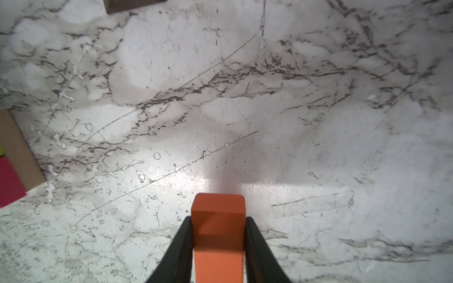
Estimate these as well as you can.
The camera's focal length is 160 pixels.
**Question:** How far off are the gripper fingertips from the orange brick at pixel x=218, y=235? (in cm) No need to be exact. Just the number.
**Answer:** 1

